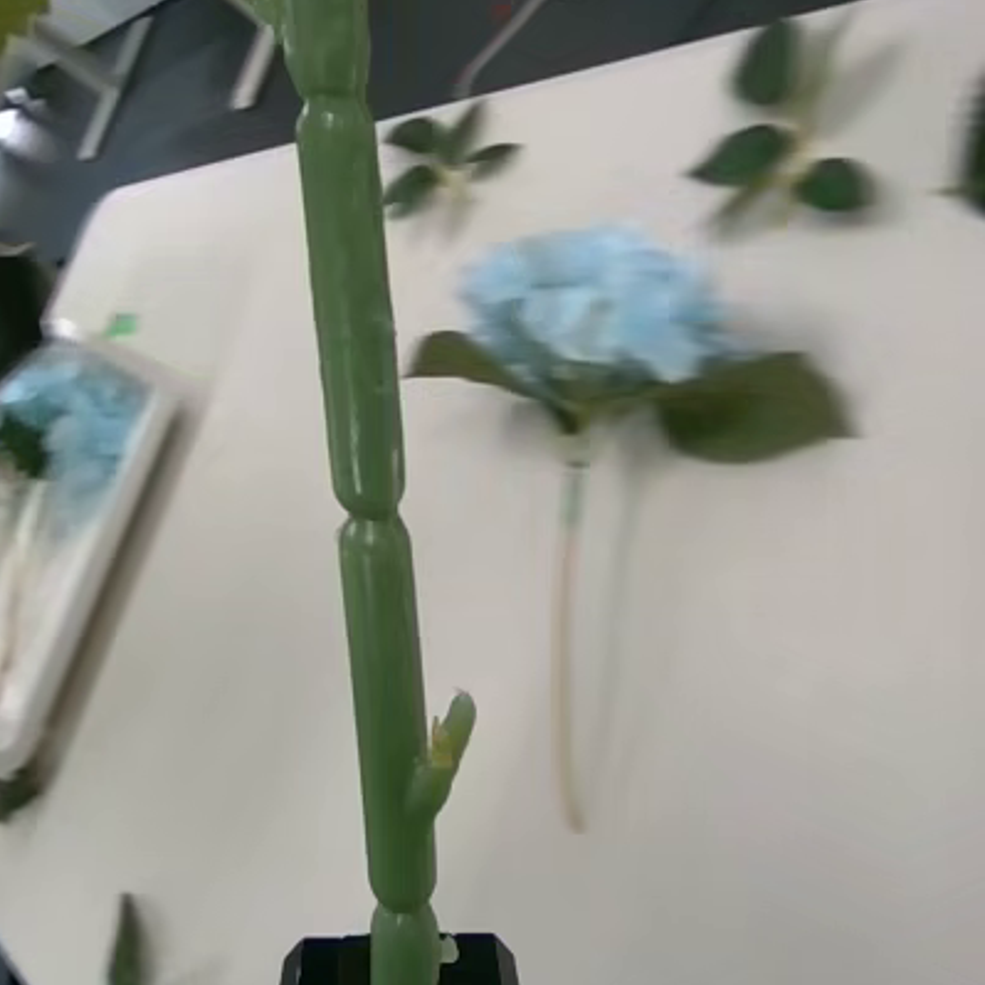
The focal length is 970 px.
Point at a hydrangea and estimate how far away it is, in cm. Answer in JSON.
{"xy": [613, 299], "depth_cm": 42.8}
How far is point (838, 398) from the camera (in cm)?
42.8
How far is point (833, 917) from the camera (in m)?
0.359
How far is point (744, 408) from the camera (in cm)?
44.5
